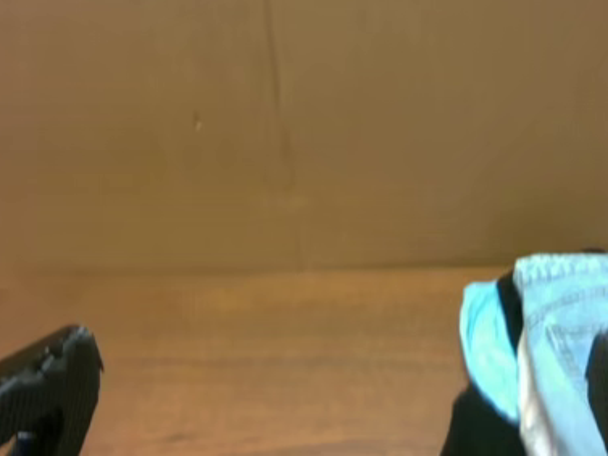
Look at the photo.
Q1. Determine the lateral and vertical displacement of the end effector required to align it with the black garment located at <481, 432> in the gripper's frame. Reply in plain English.
A1. Just 117 mm to the right and 319 mm down.

Q2. Advance the TCP 110 mm along its approach direction: would it remain short of the black garment located at <481, 432>?
A2. Yep

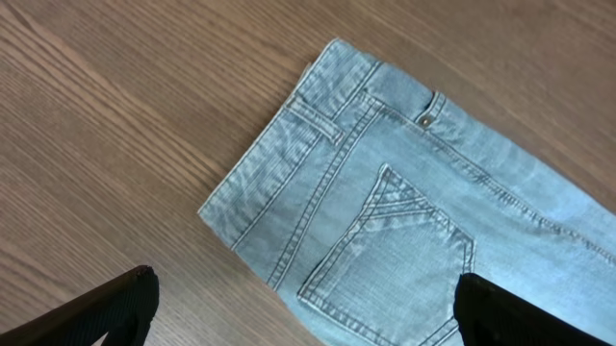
Q3. Advance the TCP 440 mm along its approach direction: would it remain short of the denim?
A3. Nope

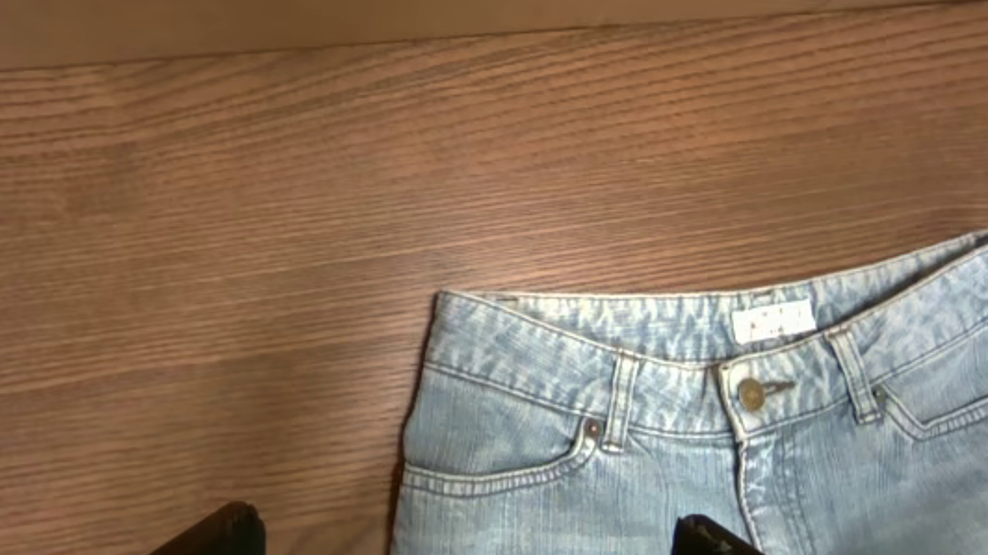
Q4. Advance the TCP 500 mm along its approach direction: would it remain short of the waistband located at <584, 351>?
A4. Nope

